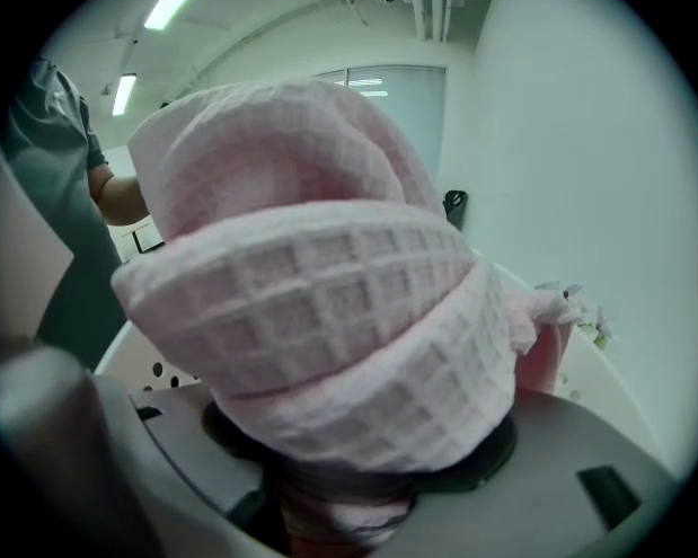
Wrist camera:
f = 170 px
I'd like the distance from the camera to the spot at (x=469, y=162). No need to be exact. I'd say 109cm.
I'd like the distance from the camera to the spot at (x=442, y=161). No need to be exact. I'd say 142cm.
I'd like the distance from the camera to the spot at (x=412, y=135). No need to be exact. I'd say 141cm.
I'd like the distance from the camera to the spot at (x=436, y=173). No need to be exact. I'd say 153cm.
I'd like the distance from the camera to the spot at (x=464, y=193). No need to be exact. I'd say 120cm.
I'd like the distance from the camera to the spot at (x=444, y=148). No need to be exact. I'd say 133cm.
